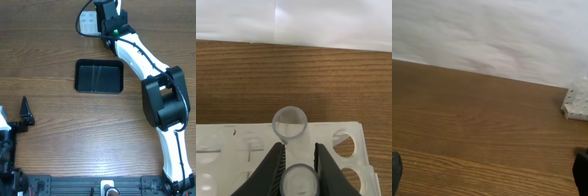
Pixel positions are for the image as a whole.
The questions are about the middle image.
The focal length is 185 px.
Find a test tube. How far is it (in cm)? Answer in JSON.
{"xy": [300, 182], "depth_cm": 7.5}
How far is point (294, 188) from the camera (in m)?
0.074
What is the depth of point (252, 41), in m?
0.268
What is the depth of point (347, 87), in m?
0.254
